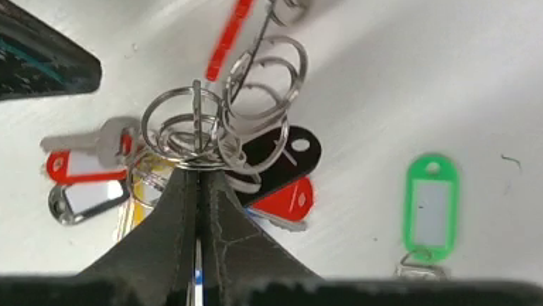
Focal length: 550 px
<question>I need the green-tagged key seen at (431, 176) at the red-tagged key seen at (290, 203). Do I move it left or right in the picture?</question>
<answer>Left</answer>
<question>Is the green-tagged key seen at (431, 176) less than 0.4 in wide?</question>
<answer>No</answer>
